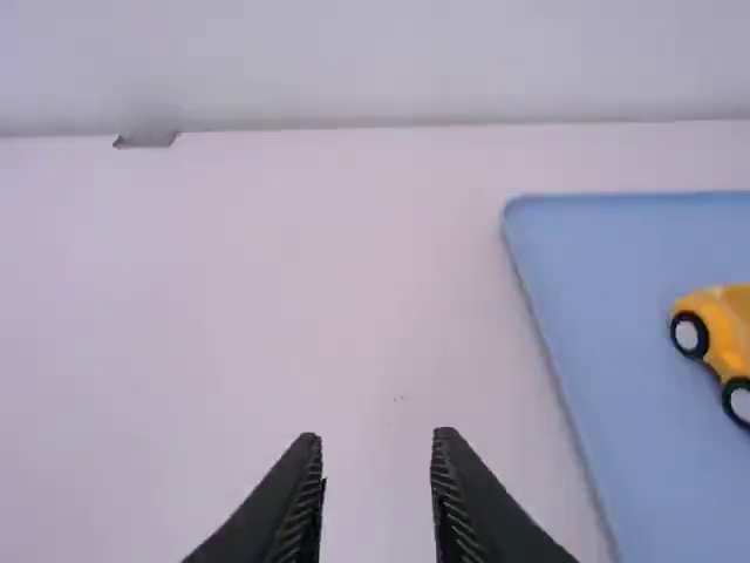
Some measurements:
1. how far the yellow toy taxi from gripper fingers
about 0.254 m
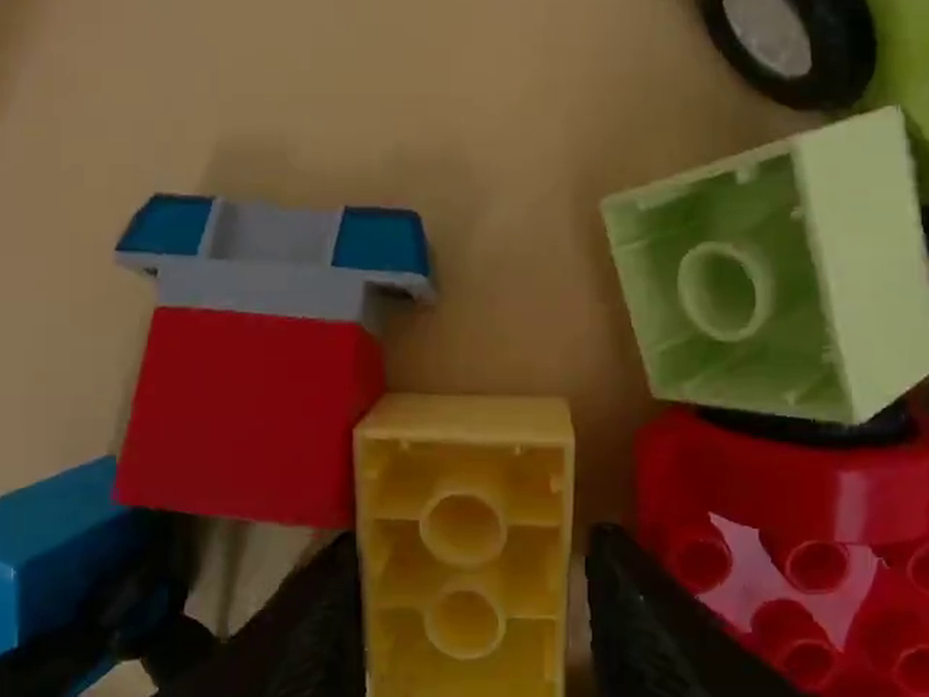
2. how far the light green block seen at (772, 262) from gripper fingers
about 0.064 m
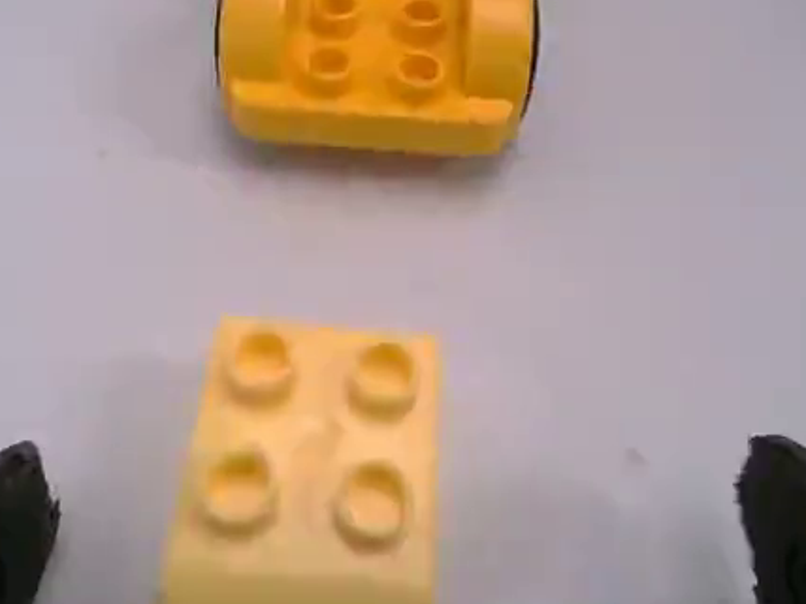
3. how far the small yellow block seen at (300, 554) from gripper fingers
about 0.017 m
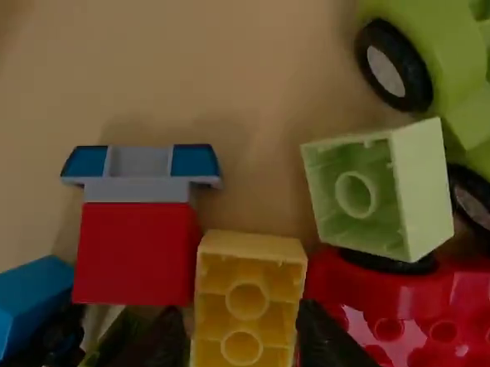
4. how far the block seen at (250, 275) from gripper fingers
about 0.015 m
